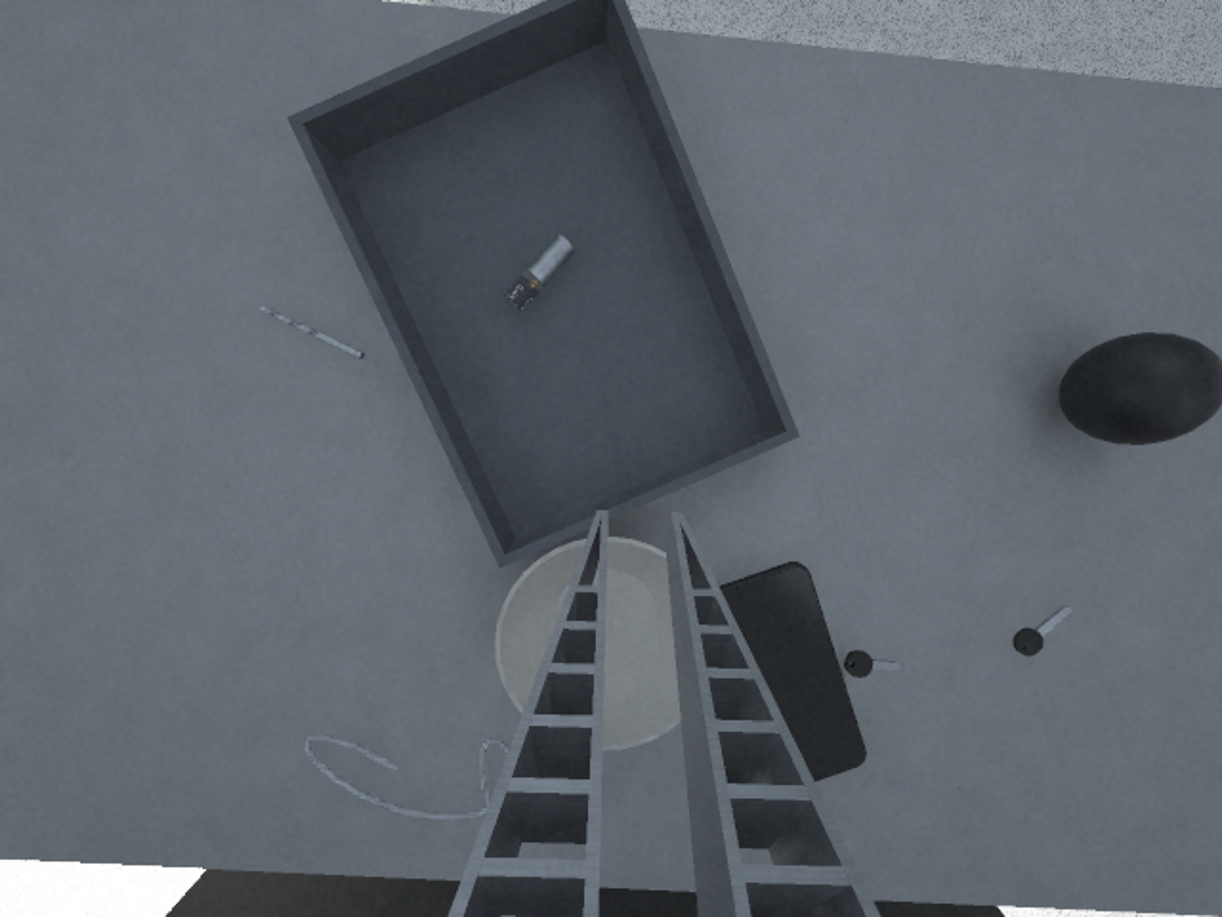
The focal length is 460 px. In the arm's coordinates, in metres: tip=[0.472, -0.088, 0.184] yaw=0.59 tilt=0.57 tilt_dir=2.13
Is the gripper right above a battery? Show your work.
Battery: pixel (539, 272)
Going straight down, the gripper lands at: (616, 469)
Error right in the picture: about -0.051 m
Error up in the picture: about 0.121 m
Picture right, in the arm's axes = (cos(yaw), sin(yaw)) = (cos(0.59), sin(0.59)) = (0.831, 0.556)
Picture up, in the arm's axes = (-sin(yaw), cos(yaw)) = (-0.556, 0.831)
Move = error right * picture right + error up * picture up = -0.051 * (0.831, 0.556) + 0.121 * (-0.556, 0.831) = (-0.110, 0.072) m
Target = tip + move = (0.472, -0.088) + (-0.110, 0.072) = (0.362, -0.016) m
Length of the move = sqrt((-0.110)^2 + 0.072^2) = 0.131 m
Lined up (within 0.02 m)? 0.131 >= 0.02, so no
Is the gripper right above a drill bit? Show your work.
Drill bit: pixel (319, 335)
Going straight down, the gripper lands at: (616, 469)
Error right in the picture: about -0.190 m
Error up in the picture: about 0.081 m
Picture right, in the arm's axes = (cos(yaw), sin(yaw)) = (cos(0.59), sin(0.59)) = (0.831, 0.556)
Picture up, in the arm's axes = (-sin(yaw), cos(yaw)) = (-0.556, 0.831)
Move = error right * picture right + error up * picture up = -0.190 * (0.831, 0.556) + 0.081 * (-0.556, 0.831) = (-0.203, -0.038) m
Target = tip + move = (0.472, -0.088) + (-0.203, -0.038) = (0.269, -0.126) m
Length of the move = sqrt((-0.203)^2 + (-0.038)^2) = 0.207 m
Lined up (within 0.02 m)? 0.207 >= 0.02, so no
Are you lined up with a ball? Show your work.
Ball: pixel (1142, 388)
Going straight down, the gripper lands at: (616, 469)
Error right in the picture: about 0.287 m
Error up in the picture: about 0.060 m
Picture right, in the arm's axes = (cos(yaw), sin(yaw)) = (cos(0.59), sin(0.59)) = (0.831, 0.556)
Picture up, in the arm's axes = (-sin(yaw), cos(yaw)) = (-0.556, 0.831)
Move = error right * picture right + error up * picture up = 0.287 * (0.831, 0.556) + 0.060 * (-0.556, 0.831) = (0.205, 0.209) m
Target = tip + move = (0.472, -0.088) + (0.205, 0.209) = (0.677, 0.121) m
Length of the move = sqrt(0.205^2 + 0.209^2) = 0.293 m
Lined up (within 0.02 m)? 0.293 >= 0.02, so no
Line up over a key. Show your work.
Key: pixel (865, 663)
Going straight down, the gripper lands at: (616, 469)
Error right in the picture: about 0.178 m
Error up in the picture: about -0.130 m
Picture right, in the arm's axes = (cos(yaw), sin(yaw)) = (cos(0.59), sin(0.59)) = (0.831, 0.556)
Picture up, in the arm's axes = (-sin(yaw), cos(yaw)) = (-0.556, 0.831)
Move = error right * picture right + error up * picture up = 0.178 * (0.831, 0.556) + (-0.130) * (-0.556, 0.831) = (0.220, -0.009) m
Target = tip + move = (0.472, -0.088) + (0.220, -0.009) = (0.692, -0.097) m
Length of the move = sqrt(0.220^2 + (-0.009)^2) = 0.220 m
Lined up before the move (within 0.02 m)? 0.220 >= 0.02, so no
